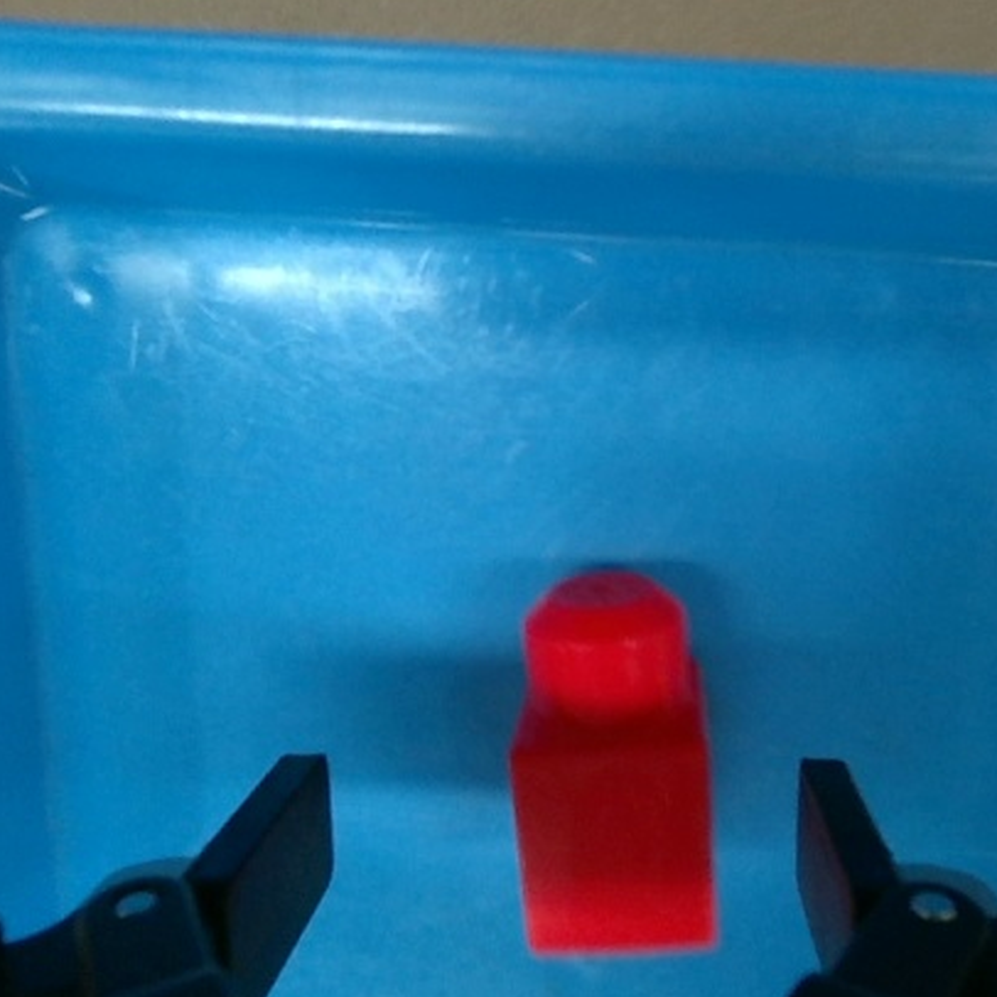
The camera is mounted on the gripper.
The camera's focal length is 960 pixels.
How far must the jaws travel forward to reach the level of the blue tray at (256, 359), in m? 0.006 m
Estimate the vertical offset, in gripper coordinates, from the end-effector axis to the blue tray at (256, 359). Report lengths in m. 0.081 m up
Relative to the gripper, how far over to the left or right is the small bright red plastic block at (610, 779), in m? 0.009 m to the right
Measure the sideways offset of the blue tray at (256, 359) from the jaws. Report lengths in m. 0.053 m to the left
